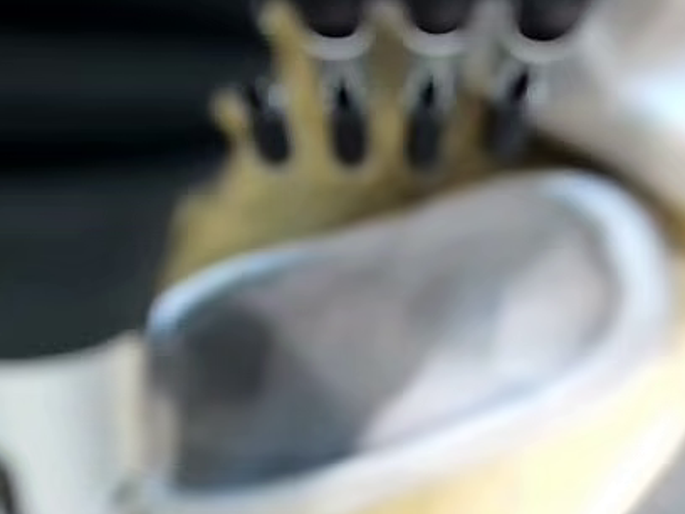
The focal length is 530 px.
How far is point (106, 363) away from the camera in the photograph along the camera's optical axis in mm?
118

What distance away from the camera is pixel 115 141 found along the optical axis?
80mm

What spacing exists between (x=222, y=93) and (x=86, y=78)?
0.019 m

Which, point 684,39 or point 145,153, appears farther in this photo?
point 684,39

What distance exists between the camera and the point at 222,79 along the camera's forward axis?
8.1cm

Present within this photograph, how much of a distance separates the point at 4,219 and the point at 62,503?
91 mm

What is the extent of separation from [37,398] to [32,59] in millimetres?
75

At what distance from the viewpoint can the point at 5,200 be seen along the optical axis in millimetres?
79

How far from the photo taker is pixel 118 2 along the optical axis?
7.0 cm

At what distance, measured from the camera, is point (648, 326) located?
205 millimetres

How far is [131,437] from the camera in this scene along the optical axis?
0.463 feet

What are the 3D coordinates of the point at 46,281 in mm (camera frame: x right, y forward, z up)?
(-51, 95, -4)

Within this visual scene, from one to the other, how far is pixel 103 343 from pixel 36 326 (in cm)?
1.3

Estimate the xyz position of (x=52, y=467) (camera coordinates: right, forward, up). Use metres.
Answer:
(-0.067, 0.130, -0.049)

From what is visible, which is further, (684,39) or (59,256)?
(684,39)

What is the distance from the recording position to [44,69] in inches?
2.76
